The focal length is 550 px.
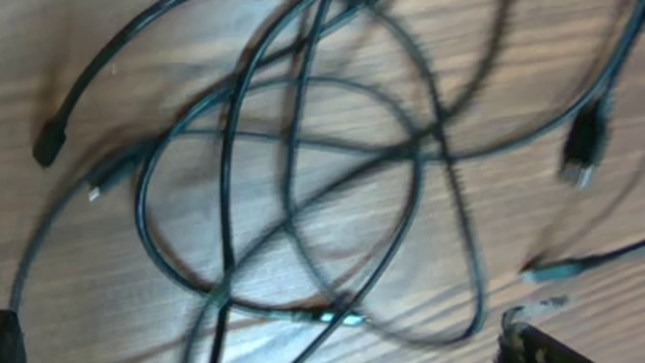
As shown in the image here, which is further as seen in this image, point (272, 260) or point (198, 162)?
point (272, 260)

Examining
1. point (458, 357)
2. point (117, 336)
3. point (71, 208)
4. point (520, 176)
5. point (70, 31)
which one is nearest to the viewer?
point (70, 31)

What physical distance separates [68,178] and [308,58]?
127 mm

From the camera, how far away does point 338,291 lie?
12.04 inches

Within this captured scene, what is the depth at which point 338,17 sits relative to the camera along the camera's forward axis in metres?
0.254

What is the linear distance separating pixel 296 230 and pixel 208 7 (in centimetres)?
12.0

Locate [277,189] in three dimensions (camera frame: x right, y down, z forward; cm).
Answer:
(-2.3, 0.4, 27.7)

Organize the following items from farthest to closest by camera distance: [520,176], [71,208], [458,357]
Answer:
[458,357] → [520,176] → [71,208]

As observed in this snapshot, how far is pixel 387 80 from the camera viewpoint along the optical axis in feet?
0.889

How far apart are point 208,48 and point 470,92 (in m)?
0.133

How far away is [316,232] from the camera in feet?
0.952

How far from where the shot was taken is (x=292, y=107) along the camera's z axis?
0.865 feet

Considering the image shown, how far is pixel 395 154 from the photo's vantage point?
0.286 meters

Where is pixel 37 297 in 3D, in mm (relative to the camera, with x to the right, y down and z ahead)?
(-143, 59, 265)

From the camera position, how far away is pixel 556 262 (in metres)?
0.335

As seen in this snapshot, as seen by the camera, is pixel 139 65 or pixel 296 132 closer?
pixel 139 65

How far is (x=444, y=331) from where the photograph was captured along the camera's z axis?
0.333 meters

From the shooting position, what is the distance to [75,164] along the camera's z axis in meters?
0.247

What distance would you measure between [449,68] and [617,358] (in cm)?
23.0

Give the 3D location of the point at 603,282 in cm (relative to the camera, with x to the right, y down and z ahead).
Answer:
(16.7, 6.0, 34.9)

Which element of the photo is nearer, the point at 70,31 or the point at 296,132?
the point at 70,31

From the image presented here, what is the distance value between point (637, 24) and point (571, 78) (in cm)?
4.3

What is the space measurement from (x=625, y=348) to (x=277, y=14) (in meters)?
0.305
